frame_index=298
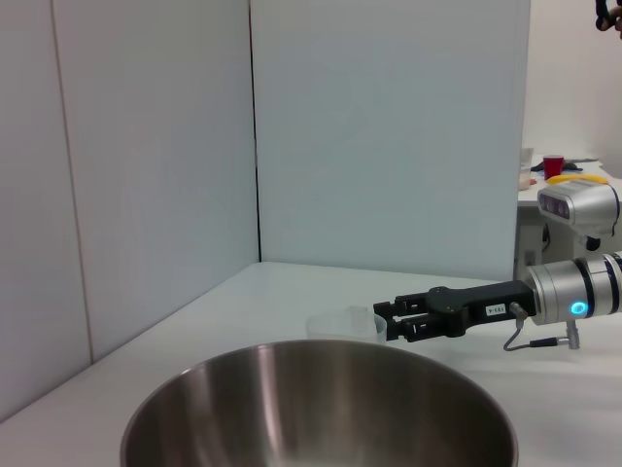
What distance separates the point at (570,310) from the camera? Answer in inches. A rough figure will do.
Around 21 in.
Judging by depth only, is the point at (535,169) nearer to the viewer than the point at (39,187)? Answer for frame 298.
No.
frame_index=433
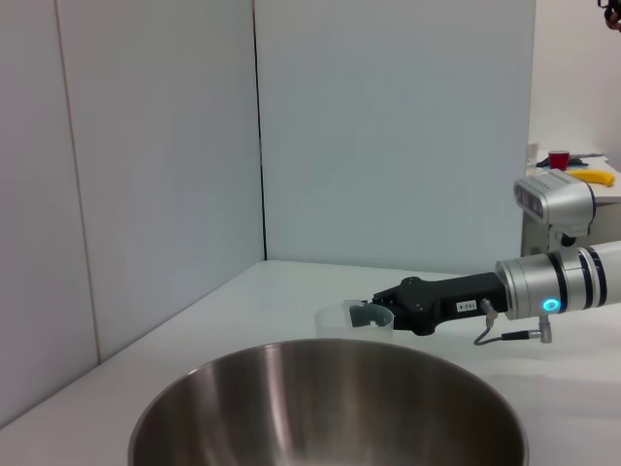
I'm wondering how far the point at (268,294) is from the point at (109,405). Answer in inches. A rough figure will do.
Around 12 in.
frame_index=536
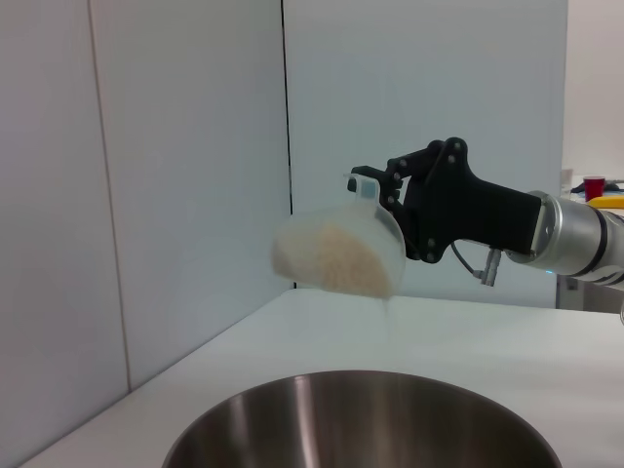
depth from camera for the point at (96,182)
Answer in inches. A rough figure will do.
Around 22 in.
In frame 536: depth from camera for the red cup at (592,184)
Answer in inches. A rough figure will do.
Around 78 in.
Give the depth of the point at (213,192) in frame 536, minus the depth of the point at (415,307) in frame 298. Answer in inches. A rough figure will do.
6 in.
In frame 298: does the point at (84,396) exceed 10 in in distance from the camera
Yes.
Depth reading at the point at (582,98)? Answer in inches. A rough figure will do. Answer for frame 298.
Around 90 in.
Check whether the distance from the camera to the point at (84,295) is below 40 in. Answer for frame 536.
Yes.
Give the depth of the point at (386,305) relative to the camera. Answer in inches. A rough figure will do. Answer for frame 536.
Around 34 in.
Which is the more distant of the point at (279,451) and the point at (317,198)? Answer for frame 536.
The point at (317,198).
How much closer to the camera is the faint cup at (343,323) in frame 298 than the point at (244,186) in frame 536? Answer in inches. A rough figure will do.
10 in.
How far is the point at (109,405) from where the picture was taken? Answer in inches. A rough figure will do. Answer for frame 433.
Around 21 in.
